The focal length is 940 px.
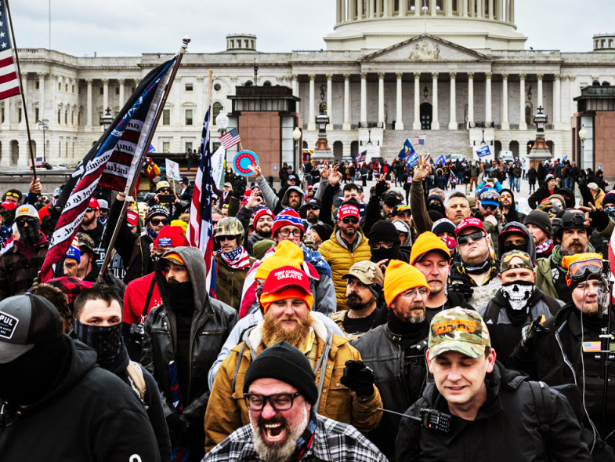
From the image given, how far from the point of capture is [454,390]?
12.5 ft

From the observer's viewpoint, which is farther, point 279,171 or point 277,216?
point 279,171

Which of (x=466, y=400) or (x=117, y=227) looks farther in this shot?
(x=117, y=227)

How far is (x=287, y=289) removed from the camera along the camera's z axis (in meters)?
4.80

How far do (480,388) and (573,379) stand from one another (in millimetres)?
1593

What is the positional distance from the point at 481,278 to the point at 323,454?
4.61 metres

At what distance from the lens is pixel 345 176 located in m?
30.0

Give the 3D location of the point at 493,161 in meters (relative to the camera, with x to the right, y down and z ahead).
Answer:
(9.72, -3.59, 48.35)

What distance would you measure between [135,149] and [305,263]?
1976 millimetres

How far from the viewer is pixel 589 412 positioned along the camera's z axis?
17.1 ft

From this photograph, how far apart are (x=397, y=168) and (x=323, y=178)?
46.2ft

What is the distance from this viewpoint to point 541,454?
3882 mm

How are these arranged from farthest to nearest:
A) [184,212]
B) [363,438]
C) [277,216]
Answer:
[184,212], [277,216], [363,438]

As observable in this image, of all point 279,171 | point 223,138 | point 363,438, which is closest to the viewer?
point 363,438

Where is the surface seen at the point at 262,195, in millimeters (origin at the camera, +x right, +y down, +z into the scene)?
(-782, -649, 17112)

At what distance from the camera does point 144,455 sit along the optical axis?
149 inches

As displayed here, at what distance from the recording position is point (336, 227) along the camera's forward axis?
32.9ft

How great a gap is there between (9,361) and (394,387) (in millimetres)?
2150

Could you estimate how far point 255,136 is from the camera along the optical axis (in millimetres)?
30916

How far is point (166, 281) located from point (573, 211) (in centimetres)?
404

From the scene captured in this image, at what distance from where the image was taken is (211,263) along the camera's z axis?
9.76m

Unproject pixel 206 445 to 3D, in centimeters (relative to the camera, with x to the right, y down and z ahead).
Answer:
(-54, 117, 542)

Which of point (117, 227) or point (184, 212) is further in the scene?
point (184, 212)
